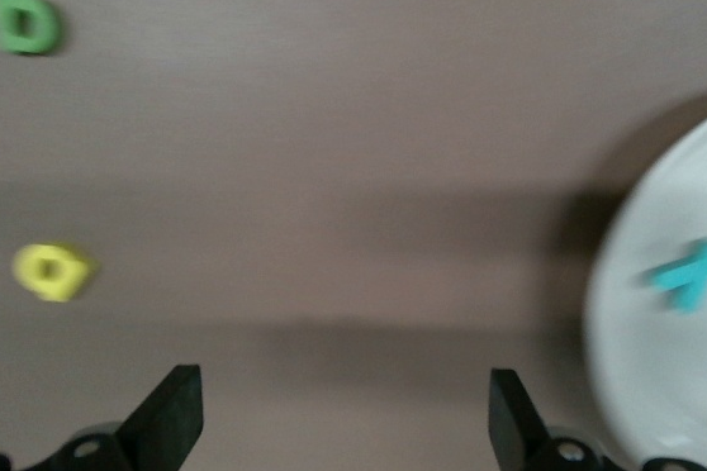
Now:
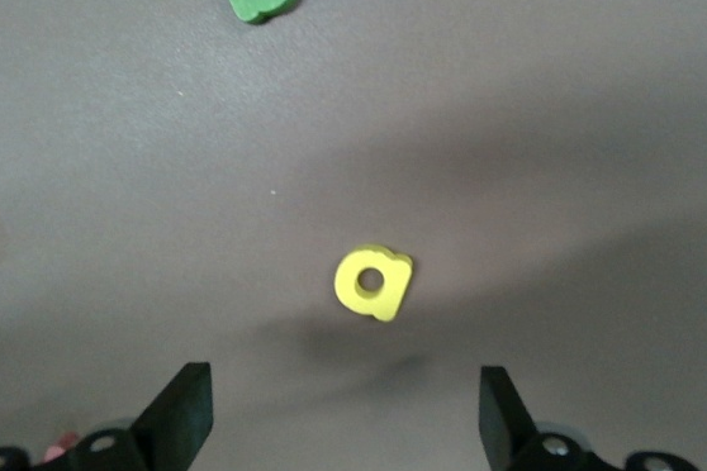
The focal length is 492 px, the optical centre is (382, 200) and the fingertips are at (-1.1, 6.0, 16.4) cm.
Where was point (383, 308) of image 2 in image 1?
[57, 291]
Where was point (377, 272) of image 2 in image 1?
[57, 265]
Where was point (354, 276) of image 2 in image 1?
[37, 262]
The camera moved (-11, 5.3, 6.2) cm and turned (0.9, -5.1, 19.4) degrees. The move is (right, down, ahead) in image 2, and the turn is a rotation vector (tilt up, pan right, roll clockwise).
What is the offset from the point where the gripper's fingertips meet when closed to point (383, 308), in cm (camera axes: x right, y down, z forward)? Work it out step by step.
In image 1: (57, 291)
Lens distortion: small
Without the rotation = (57, 291) rotated by (-0.9, 5.1, -19.4) degrees = (161, 386)
Shift in x = 161 - 383 = -222 px
Pixels from centre = 161 - 382 = -221 px
Depth = (focal length * move right - pixels from centre * move ahead) / shift = (492 * (-11) - (-221) * 6.2) / (-222) = (-5412 - (-1370.2)) / (-222) = -4041.8 / (-222) = 18.2 cm
Right of the camera = (x - centre x) * depth / focal length = (383 - 382) * 18.2 / 492 = 0.0 cm
Down from the camera = (y - centre y) * depth / focal length = (308 - 200) * 18.2 / 492 = 4.0 cm
From the fingertips = (right, down, depth) - fingertips = (0.0, 4.0, 18.2) - (-1.1, 6.0, 16.4) = (1.1, -2.0, 1.8) cm
Between the fingers? no
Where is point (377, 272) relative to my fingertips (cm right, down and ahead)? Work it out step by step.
In image 1: (57, 265)
Lens distortion: small
Without the rotation = (57, 265) rotated by (-0.9, 5.1, -19.4) degrees = (153, 362)
Shift in x = 153 - 377 = -224 px
Pixels from centre = 153 - 382 = -229 px
Depth = (focal length * move right - pixels from centre * move ahead) / shift = (492 * (-11) - (-229) * 6.2) / (-224) = (-5412 - (-1419.8)) / (-224) = -3992.2 / (-224) = 17.8 cm
Right of the camera = (x - centre x) * depth / focal length = (377 - 382) * 17.8 / 492 = -0.2 cm
Down from the camera = (y - centre y) * depth / focal length = (272 - 200) * 17.8 / 492 = 2.6 cm
From the fingertips = (right, down, depth) - fingertips = (-0.2, 2.6, 17.8) - (-1.1, 6.0, 16.4) = (0.9, -3.4, 1.4) cm
Between the fingers? no
